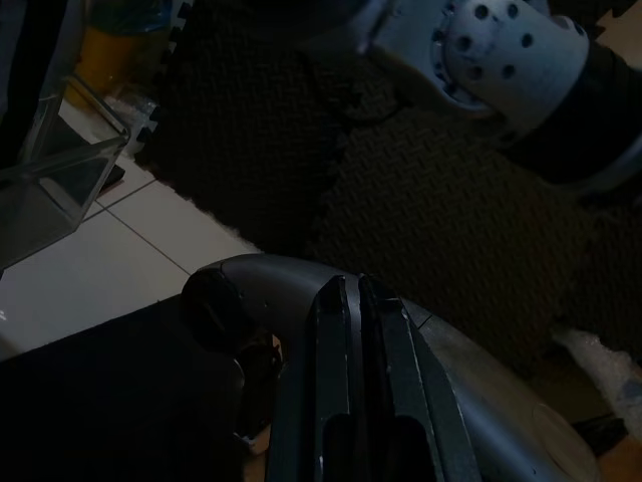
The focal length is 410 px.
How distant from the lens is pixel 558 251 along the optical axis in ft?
2.633

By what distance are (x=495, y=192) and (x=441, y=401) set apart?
790 millimetres

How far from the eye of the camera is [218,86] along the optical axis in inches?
32.14

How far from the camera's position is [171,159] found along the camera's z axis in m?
0.858

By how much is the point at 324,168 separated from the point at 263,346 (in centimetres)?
45.7

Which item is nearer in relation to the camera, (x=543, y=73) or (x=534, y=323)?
(x=543, y=73)

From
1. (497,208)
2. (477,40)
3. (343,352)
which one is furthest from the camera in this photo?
(497,208)

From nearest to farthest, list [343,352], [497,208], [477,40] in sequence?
[343,352] → [477,40] → [497,208]

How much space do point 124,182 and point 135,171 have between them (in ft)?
0.148

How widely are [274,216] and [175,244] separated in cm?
21.1

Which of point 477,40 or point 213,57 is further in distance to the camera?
point 213,57

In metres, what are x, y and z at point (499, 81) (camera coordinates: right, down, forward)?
(0.077, -0.069, 0.179)

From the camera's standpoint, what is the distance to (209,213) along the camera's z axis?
893 millimetres

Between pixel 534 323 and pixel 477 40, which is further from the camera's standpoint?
pixel 534 323

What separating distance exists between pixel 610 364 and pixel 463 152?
1.858ft

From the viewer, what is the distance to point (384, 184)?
0.805 m

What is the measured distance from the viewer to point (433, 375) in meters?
0.076

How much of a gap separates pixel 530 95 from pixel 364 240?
654mm

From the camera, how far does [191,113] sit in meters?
0.833

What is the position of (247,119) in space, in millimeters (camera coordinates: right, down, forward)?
(-156, -241, 828)

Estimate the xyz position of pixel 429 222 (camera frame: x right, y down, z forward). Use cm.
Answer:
(21.0, -3.4, 81.7)

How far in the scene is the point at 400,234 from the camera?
2.702ft

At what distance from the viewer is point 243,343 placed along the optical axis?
1.399ft
